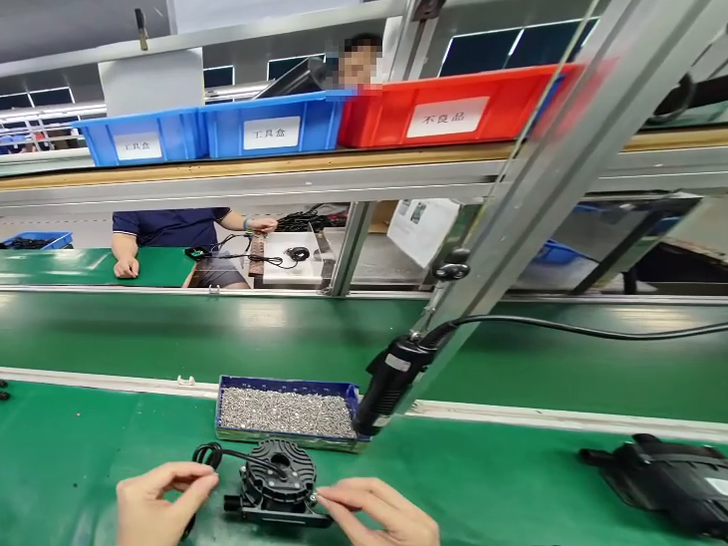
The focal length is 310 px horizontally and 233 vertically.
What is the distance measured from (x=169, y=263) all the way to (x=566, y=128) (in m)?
1.07

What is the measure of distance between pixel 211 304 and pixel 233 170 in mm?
636

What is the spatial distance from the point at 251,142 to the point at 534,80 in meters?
0.21

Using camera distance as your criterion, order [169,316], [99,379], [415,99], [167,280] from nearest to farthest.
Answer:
[415,99] < [99,379] < [169,316] < [167,280]

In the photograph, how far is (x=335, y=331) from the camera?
90.7cm

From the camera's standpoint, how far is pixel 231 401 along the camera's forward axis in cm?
50.7

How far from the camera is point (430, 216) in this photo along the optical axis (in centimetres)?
107.6

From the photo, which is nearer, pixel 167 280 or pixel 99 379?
pixel 99 379

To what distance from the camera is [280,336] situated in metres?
0.86

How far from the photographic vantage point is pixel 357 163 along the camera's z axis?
35.7 centimetres

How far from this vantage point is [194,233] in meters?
1.26

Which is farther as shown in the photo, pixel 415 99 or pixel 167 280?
pixel 167 280

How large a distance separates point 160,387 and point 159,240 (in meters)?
1.00

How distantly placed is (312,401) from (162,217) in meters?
1.12

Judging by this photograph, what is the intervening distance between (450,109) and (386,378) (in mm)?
333

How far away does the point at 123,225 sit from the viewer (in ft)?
3.45

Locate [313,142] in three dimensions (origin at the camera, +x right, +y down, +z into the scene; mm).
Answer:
(-45, -164, 330)

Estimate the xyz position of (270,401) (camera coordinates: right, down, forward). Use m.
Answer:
(-0.139, 0.303, 0.541)

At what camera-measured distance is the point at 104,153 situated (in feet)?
0.89

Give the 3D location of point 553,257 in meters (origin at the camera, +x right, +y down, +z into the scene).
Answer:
(0.520, -0.054, 1.447)

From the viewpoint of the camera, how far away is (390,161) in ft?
1.20

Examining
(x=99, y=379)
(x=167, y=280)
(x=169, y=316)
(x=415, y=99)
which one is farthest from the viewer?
(x=167, y=280)
